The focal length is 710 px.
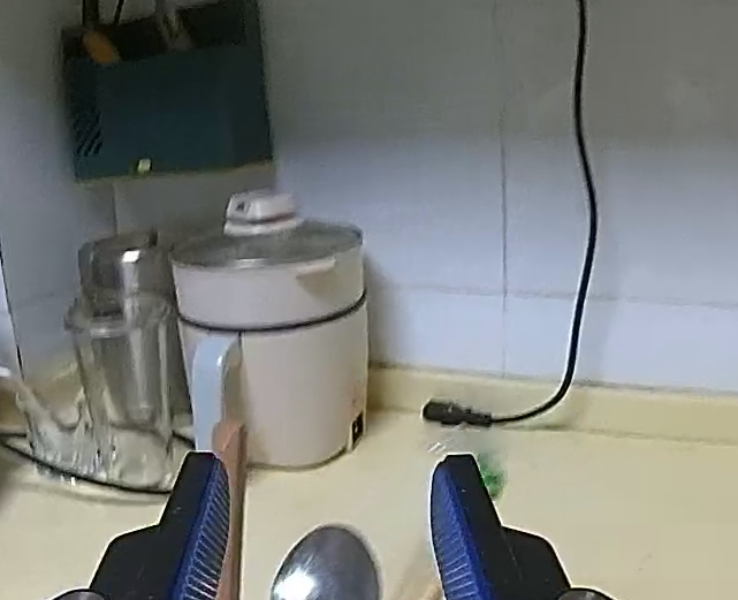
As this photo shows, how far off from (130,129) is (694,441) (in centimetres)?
61.4

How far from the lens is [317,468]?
0.596 meters

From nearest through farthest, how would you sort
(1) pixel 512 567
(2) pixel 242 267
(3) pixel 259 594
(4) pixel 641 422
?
1. (1) pixel 512 567
2. (3) pixel 259 594
3. (2) pixel 242 267
4. (4) pixel 641 422

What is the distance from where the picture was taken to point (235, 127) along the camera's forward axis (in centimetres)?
63.4

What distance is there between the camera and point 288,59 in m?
0.664

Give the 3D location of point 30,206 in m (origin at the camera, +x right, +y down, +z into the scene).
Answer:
(-0.348, -0.097, 0.669)

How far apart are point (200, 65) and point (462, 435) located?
16.44 inches

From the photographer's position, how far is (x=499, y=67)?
1.943 ft

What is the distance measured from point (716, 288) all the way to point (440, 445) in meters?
0.283

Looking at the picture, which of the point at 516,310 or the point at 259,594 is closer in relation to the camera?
the point at 259,594

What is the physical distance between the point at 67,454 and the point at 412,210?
1.251 feet

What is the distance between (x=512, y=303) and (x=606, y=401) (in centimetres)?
12.5

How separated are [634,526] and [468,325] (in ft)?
0.843

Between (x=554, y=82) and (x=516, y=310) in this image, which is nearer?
(x=554, y=82)

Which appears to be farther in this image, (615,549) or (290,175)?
(290,175)

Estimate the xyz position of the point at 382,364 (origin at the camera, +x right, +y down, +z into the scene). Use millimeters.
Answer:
(14, 64, 704)

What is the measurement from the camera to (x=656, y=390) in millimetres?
605

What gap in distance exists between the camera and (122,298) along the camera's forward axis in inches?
24.29

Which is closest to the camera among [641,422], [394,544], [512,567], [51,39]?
[512,567]

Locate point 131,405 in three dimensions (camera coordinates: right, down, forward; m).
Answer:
(-0.216, 0.097, 0.620)

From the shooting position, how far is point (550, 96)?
581 millimetres

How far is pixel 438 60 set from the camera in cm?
61.0

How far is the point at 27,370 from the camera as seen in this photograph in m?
0.679
